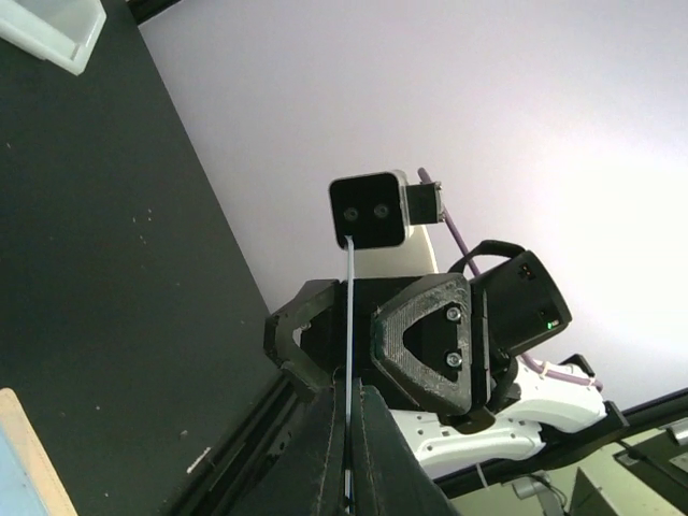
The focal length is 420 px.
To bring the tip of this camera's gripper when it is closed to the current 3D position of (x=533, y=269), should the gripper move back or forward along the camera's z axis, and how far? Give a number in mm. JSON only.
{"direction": "forward", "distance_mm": 177}

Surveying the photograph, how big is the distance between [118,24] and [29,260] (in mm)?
497

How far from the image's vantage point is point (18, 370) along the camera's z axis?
0.268 m

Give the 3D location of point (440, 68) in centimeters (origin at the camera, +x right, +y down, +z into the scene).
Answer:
(15.7, -32.0, 69.5)

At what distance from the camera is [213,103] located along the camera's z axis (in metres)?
0.773

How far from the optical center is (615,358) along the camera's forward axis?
0.676m

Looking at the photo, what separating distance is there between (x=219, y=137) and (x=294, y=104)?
15.0 cm

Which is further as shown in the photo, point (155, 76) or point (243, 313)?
point (155, 76)

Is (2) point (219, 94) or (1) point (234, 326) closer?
(1) point (234, 326)

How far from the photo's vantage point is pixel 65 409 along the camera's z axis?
0.941 ft

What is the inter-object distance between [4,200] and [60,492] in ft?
0.697

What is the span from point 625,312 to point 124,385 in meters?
0.711

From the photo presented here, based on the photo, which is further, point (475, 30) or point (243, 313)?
point (475, 30)

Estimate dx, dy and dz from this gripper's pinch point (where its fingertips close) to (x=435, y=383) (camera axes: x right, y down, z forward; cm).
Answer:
(3.6, 1.7, 7.6)

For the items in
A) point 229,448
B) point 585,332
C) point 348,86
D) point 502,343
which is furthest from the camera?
point 348,86

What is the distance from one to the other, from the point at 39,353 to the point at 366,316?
0.761ft

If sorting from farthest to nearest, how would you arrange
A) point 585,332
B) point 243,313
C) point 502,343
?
point 585,332 > point 243,313 > point 502,343

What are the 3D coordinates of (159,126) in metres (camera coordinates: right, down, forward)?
(-0.273, -0.199, 0.617)

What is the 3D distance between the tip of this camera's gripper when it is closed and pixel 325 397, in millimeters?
15

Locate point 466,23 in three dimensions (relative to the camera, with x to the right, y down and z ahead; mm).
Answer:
(196, -388, 680)

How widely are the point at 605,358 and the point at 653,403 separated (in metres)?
0.102

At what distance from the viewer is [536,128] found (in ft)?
2.216

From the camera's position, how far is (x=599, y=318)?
677 mm

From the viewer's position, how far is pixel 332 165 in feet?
2.475

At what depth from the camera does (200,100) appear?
0.775m

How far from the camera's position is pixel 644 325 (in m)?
0.666

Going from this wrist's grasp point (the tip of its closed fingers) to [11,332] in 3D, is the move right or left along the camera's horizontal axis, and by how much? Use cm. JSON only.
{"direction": "left", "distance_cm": 22.0}
